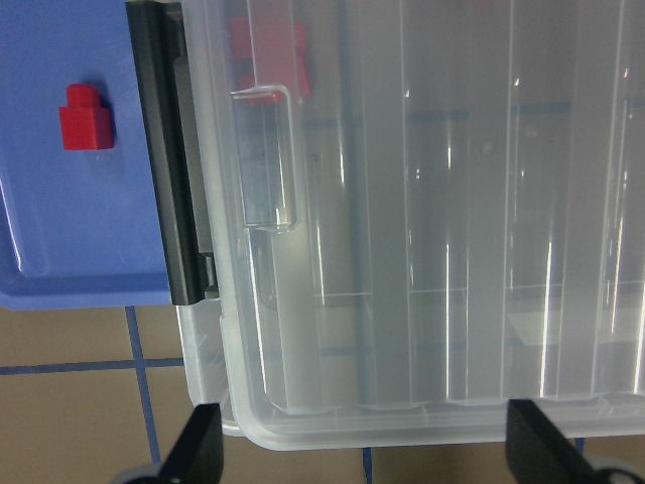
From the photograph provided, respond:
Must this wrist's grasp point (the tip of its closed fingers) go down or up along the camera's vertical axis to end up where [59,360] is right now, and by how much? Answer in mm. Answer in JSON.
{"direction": "down", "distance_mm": 66}

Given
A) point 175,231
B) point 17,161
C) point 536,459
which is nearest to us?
point 536,459

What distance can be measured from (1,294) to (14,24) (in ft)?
0.816

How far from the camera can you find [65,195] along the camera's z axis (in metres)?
0.450

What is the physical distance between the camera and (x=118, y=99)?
16.89 inches

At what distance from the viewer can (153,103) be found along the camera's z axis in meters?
0.260

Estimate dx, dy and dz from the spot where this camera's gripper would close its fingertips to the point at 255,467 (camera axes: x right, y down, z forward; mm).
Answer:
(-91, 195, 369)

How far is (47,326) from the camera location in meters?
0.485

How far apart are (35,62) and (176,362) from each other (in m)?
0.317

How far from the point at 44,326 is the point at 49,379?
2.47 inches

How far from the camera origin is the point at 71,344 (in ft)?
1.608

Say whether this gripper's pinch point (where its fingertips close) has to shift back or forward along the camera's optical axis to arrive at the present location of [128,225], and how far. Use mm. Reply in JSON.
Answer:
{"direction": "forward", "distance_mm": 297}

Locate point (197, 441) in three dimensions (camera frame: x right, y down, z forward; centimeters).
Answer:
(-3.4, 5.2, 12.3)

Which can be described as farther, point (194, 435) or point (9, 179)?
point (9, 179)

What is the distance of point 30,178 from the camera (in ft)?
1.466

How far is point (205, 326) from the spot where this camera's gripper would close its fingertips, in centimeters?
16.8

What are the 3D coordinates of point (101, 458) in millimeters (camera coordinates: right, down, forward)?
(-253, 242, 527)

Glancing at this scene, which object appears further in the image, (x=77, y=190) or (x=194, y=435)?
(x=77, y=190)

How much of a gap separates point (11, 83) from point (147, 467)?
0.419 metres

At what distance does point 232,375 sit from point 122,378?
26.7cm

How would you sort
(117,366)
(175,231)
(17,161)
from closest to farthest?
(175,231)
(17,161)
(117,366)

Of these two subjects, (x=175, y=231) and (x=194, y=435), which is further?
(x=175, y=231)

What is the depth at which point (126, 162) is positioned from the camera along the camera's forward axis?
44.3 centimetres

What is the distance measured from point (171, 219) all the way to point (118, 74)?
22.8 cm

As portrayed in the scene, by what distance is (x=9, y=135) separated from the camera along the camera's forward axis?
43.7cm

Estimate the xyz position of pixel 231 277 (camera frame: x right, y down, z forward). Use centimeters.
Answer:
(-5.6, 2.0, 28.0)

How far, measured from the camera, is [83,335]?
0.487m
